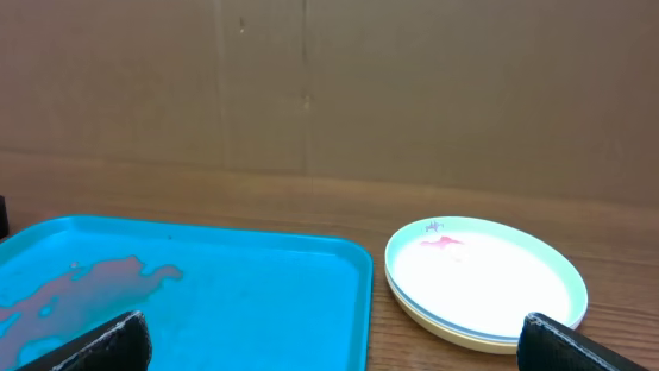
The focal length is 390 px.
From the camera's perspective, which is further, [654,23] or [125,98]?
[125,98]

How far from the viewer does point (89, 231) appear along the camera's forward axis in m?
0.48

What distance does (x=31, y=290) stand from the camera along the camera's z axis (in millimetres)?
378

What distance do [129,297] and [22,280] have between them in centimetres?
12.4

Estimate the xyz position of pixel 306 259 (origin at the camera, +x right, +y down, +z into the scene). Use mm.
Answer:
(-26, 82, 427)

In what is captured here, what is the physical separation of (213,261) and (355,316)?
0.17 metres

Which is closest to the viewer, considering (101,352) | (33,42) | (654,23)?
(101,352)

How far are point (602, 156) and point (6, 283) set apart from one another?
74.5 centimetres

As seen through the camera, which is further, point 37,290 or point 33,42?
point 33,42

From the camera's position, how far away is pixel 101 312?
350mm

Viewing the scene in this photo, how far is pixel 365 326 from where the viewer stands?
0.32 meters

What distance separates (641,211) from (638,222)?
0.149 feet

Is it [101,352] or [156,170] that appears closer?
[101,352]

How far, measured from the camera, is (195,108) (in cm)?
64.0

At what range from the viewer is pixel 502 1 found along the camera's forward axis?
0.49 m

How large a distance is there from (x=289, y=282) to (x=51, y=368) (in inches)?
13.18

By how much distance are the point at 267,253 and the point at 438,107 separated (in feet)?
1.06

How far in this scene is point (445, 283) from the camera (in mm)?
386

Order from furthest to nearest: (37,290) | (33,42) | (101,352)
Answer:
(33,42)
(37,290)
(101,352)

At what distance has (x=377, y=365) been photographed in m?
0.30

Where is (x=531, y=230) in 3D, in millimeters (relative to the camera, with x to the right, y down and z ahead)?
(257, 57, 488)

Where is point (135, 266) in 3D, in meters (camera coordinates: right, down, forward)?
(-0.209, 0.088, 0.413)

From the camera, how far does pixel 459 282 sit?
1.273 feet
